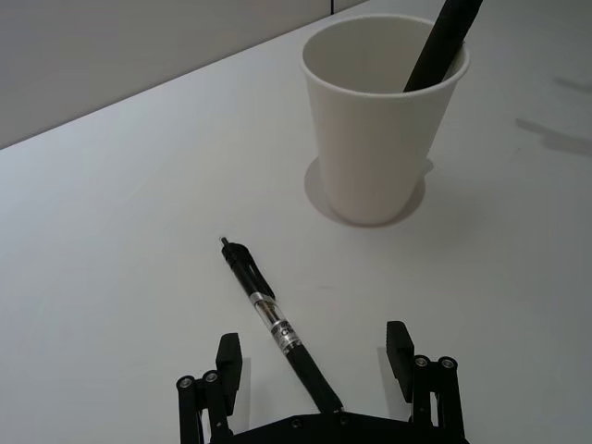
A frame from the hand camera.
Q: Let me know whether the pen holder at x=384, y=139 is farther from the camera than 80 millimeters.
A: Yep
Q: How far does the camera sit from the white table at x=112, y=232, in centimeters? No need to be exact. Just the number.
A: 27
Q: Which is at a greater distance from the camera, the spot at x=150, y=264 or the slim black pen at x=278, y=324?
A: spot at x=150, y=264
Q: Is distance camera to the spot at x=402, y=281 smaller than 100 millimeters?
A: Nope
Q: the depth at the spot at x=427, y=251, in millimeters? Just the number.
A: 270
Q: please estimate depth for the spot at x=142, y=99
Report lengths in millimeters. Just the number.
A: 380
